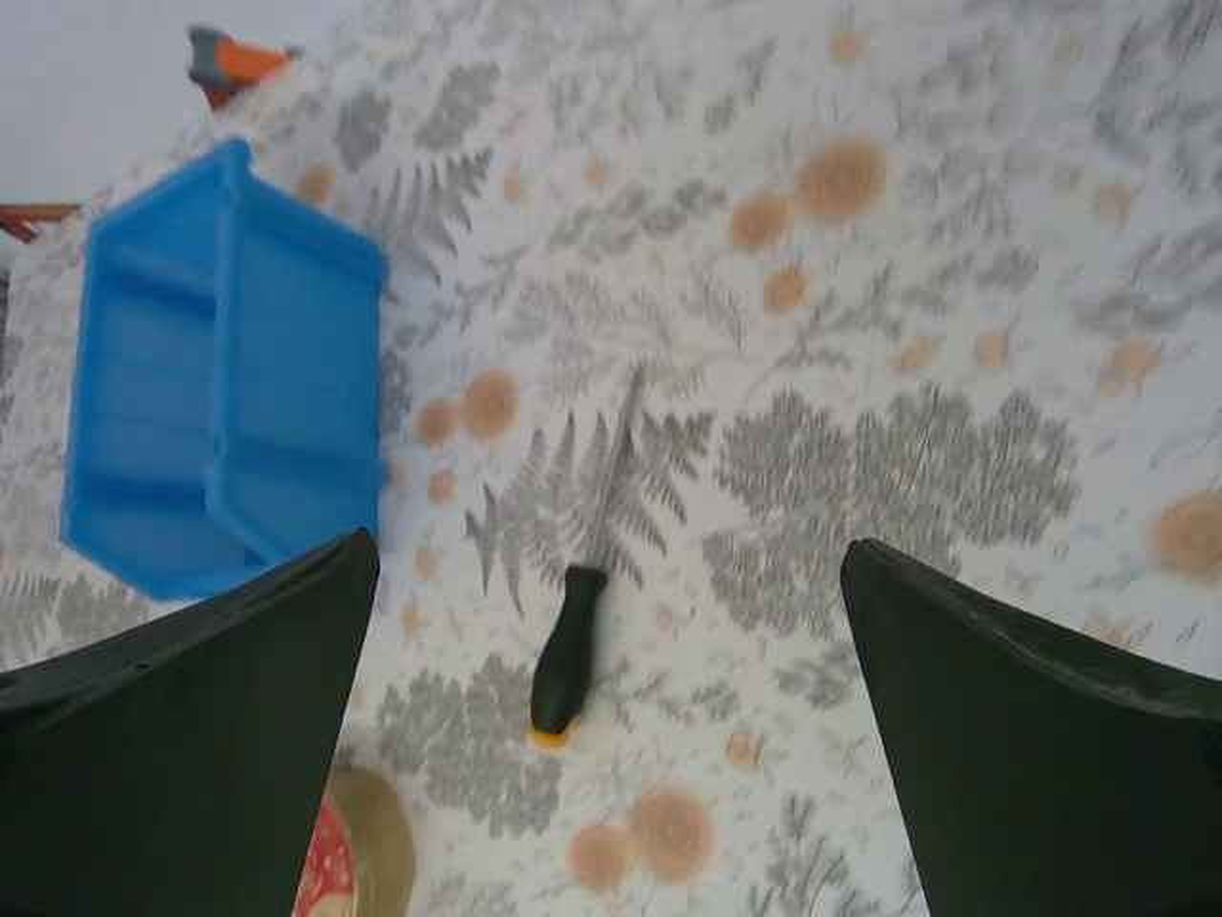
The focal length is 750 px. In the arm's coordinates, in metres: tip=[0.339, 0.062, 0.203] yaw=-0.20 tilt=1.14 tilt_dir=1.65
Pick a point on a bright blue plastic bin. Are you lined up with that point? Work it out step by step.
Bright blue plastic bin: at (222, 430)
Where the gripper would land, going straight down: (855, 579)
Error right in the image ~ -0.268 m
Error up in the image ~ 0.071 m
Image right, in the arm's axes = (cos(yaw), sin(yaw)) = (cos(-0.20), sin(-0.20)) = (0.980, -0.199)
Image up, in the arm's axes = (-sin(yaw), cos(yaw)) = (0.199, 0.980)
Move = error right * image right + error up * image up = -0.268 * (0.980, -0.199) + 0.071 * (0.199, 0.980) = (-0.249, 0.123) m
Goal = tip + move = (0.339, 0.062) + (-0.249, 0.123) = (0.090, 0.185) m
Length of the move = sqrt((-0.249)**2 + 0.123**2) = 0.278 m
Lined up (within 0.02 m)? 0.278 >= 0.02, so no
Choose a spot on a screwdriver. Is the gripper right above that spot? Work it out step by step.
Screwdriver: at (566, 660)
Where the gripper would land, going straight down: (855, 579)
Error right in the image ~ -0.128 m
Error up in the image ~ -0.036 m
Image right, in the arm's axes = (cos(yaw), sin(yaw)) = (cos(-0.20), sin(-0.20)) = (0.980, -0.199)
Image up, in the arm's axes = (-sin(yaw), cos(yaw)) = (0.199, 0.980)
Move = error right * image right + error up * image up = -0.128 * (0.980, -0.199) + (-0.036) * (0.199, 0.980) = (-0.133, -0.010) m
Goal = tip + move = (0.339, 0.062) + (-0.133, -0.010) = (0.206, 0.052) m
Length of the move = sqrt((-0.133)**2 + (-0.010)**2) = 0.133 m
Lined up (within 0.02 m)? 0.133 >= 0.02, so no
